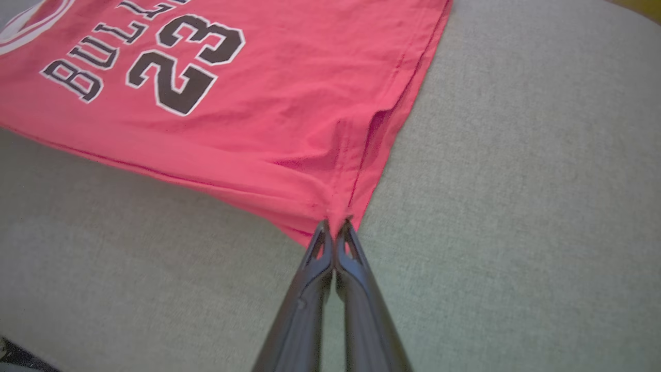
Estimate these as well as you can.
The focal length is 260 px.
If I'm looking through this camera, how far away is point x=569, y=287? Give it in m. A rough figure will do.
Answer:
0.16m.
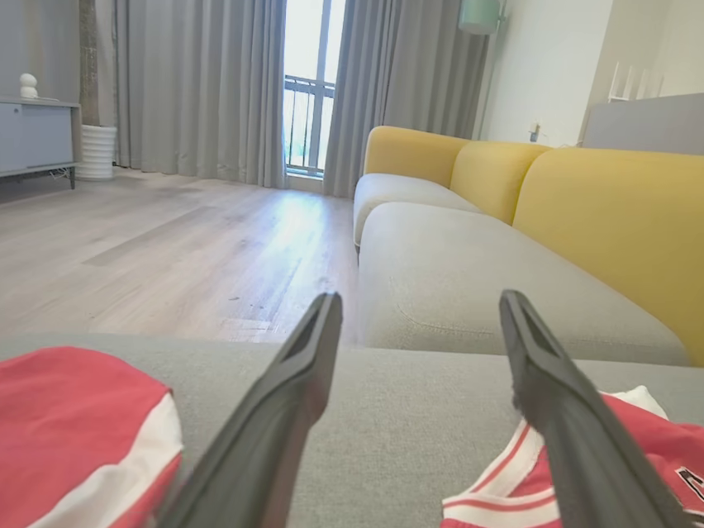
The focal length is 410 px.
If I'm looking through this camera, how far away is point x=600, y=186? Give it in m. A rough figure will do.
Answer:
1.05m.
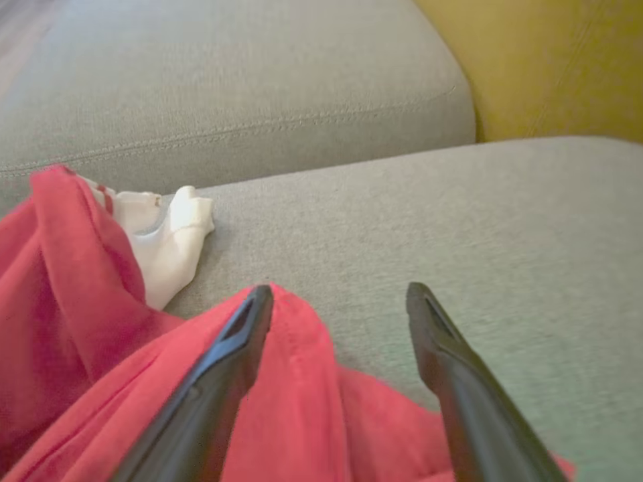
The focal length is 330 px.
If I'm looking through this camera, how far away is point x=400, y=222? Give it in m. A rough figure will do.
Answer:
0.20m.
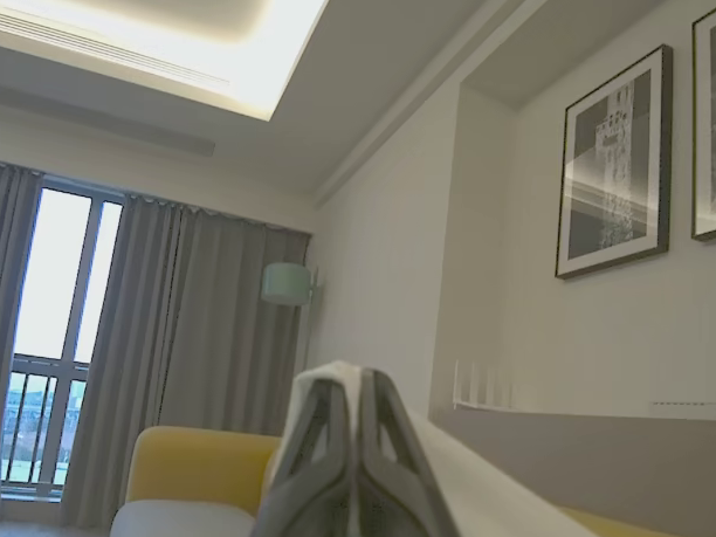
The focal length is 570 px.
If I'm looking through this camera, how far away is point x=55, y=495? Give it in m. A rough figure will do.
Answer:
3.18m.
